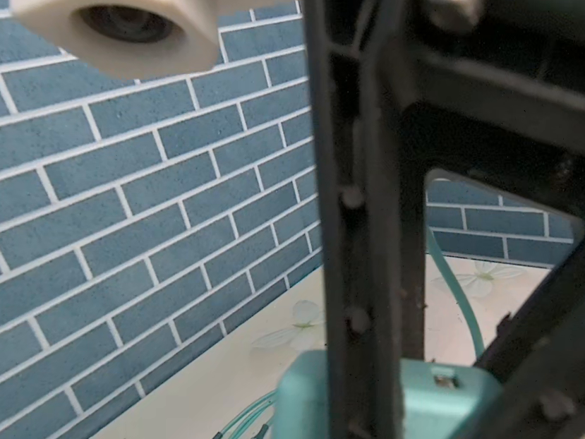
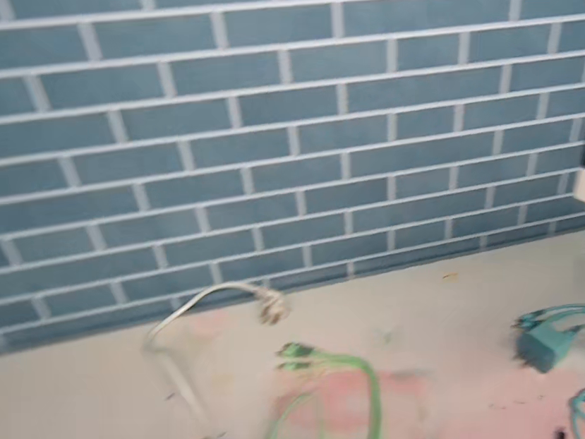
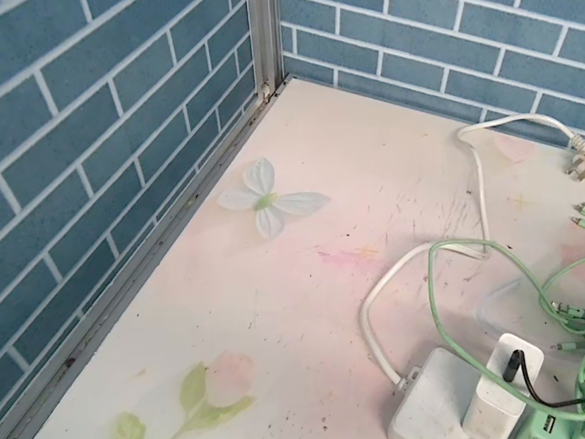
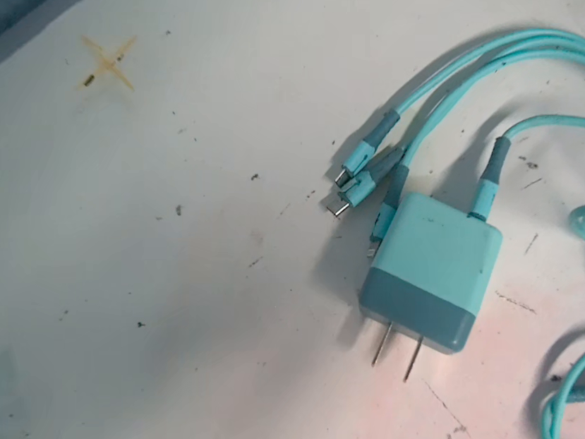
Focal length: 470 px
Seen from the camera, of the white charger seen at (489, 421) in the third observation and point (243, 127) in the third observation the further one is point (243, 127) in the third observation.
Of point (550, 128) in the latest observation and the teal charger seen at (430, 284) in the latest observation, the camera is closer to the teal charger seen at (430, 284) in the latest observation.
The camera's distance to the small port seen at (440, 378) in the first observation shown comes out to 7.5 cm.
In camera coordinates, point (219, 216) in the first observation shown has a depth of 65.6 cm.
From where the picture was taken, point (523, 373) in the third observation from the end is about 48.8 cm away.
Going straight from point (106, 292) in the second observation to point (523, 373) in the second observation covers 53.2 cm.
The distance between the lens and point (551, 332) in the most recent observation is 17.4 cm.
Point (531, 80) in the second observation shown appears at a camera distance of 59.2 cm.
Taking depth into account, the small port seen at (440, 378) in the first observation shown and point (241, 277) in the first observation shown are 62.1 cm apart.
